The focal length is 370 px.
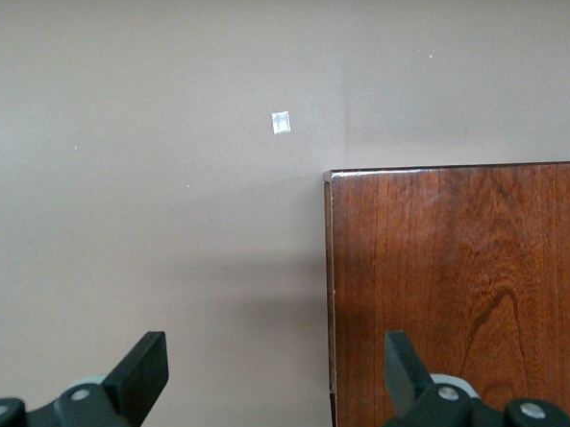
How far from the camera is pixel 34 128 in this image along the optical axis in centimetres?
53.0

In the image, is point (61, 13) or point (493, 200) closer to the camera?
point (493, 200)

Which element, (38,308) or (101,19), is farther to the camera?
(38,308)

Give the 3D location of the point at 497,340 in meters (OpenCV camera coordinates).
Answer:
(0.187, 0.112, 0.324)

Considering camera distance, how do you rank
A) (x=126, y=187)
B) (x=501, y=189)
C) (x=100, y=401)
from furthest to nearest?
(x=126, y=187) → (x=501, y=189) → (x=100, y=401)

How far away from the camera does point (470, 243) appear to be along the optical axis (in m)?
0.316

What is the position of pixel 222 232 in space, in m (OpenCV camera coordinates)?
(-0.089, 0.027, 0.529)

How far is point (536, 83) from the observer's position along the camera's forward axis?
1.582 ft

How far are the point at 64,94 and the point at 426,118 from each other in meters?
0.502

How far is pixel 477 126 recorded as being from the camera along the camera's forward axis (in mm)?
492

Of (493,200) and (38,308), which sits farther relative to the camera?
(38,308)

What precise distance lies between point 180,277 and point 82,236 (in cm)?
15.7

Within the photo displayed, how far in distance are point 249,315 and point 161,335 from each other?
1.305 ft

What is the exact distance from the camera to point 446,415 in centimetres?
9.6

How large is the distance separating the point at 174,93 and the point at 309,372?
44.2 cm

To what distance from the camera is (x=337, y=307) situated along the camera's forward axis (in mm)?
327

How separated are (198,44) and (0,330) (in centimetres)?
52.4

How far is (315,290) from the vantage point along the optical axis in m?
0.529

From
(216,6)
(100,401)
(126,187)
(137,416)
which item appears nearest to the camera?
(100,401)

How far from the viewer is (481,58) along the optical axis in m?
0.483

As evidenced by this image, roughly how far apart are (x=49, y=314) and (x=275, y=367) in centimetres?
35.1

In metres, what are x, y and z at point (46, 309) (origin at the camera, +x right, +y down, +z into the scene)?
(-0.361, 0.146, 0.558)

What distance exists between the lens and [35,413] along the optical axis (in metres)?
0.108
